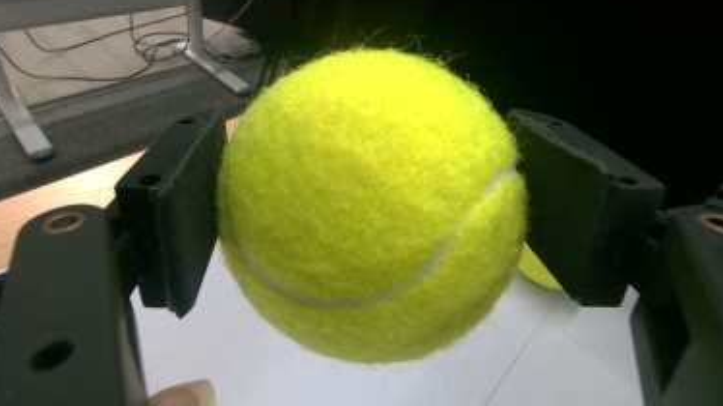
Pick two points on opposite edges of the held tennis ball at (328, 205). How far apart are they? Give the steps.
Real span ≈ 6.9 cm
Opposite edges: (217, 205), (526, 205)
Apparent span = 526 − 217 = 309 px
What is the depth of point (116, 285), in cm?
6.2
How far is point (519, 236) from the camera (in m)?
0.090
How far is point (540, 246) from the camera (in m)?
0.097
